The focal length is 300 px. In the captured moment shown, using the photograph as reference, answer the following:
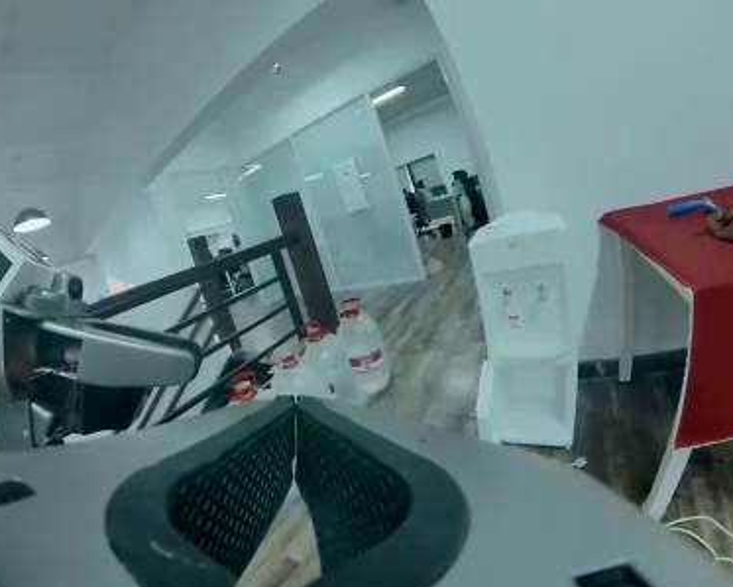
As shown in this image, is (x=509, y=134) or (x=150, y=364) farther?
(x=509, y=134)

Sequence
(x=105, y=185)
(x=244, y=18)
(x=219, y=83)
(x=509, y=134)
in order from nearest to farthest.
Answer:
(x=509, y=134) → (x=244, y=18) → (x=219, y=83) → (x=105, y=185)

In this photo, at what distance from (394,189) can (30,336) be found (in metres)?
3.562

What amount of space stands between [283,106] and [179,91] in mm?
1984

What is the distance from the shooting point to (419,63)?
8.825 ft

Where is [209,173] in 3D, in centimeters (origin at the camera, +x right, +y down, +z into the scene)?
(-231.4, -179.9, 378.5)

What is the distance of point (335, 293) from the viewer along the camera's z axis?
4.172 metres

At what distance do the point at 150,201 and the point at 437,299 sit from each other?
363.7cm

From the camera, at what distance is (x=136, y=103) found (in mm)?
2028

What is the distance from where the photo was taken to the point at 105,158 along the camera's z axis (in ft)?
8.732

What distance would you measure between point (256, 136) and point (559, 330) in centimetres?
440.6

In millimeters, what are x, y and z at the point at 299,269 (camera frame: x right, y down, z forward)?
(-449, -157, 1976)

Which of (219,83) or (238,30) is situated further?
(219,83)

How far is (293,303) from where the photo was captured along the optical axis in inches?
71.33

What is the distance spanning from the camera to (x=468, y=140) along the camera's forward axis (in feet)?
9.719

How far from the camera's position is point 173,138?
6.477 ft

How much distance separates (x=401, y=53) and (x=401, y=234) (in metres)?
2.073

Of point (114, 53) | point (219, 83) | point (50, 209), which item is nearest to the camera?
point (219, 83)

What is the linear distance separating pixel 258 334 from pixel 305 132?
8.900ft

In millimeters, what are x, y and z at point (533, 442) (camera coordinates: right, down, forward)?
(659, 575, 1085)

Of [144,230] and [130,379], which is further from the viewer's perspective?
[144,230]

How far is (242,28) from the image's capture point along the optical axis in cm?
132.5

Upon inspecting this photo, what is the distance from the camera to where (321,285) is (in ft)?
6.560
